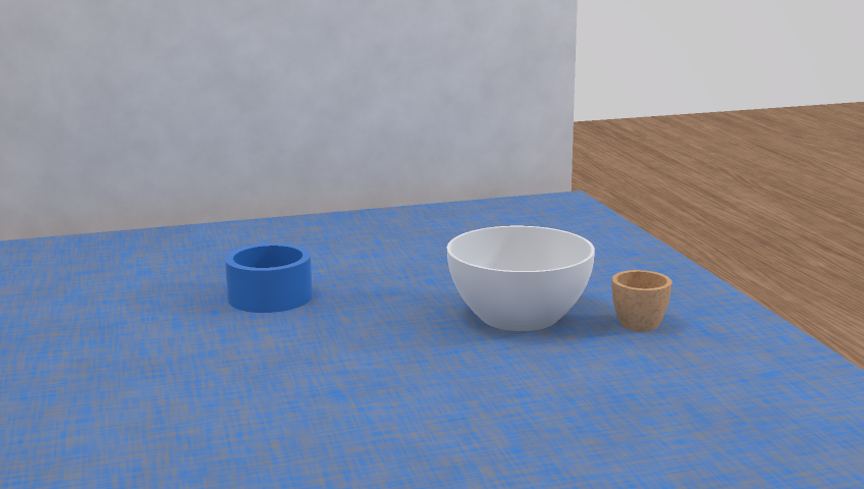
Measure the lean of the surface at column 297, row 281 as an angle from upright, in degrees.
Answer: 0°
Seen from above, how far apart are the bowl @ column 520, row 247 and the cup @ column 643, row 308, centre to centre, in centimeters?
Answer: 12.5 cm
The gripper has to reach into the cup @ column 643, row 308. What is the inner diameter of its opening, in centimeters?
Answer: 5.1 cm
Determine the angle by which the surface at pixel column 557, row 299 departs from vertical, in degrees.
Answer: 21°
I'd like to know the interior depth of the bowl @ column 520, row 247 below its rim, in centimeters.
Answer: 6.9 cm
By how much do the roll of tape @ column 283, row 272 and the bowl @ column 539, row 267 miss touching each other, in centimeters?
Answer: 15.8 cm
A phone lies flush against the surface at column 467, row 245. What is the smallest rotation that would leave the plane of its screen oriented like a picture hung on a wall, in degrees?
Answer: 7°
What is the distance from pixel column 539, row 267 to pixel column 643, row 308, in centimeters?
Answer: 14.5 cm
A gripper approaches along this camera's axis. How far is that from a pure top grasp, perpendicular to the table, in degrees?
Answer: 72°
